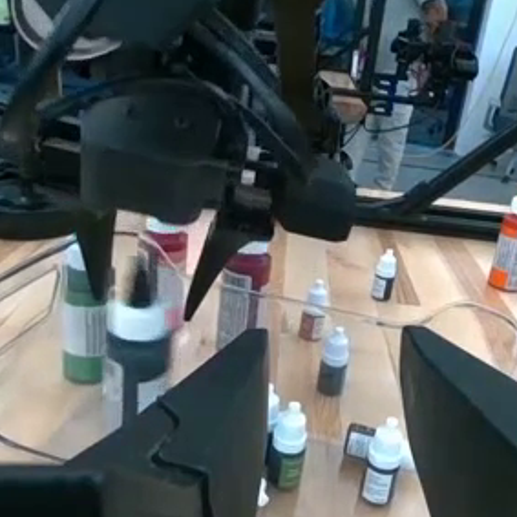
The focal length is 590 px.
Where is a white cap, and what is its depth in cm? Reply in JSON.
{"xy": [291, 424], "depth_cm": 31.6}
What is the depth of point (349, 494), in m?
0.328
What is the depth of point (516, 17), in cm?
428.7
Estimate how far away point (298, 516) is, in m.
0.310
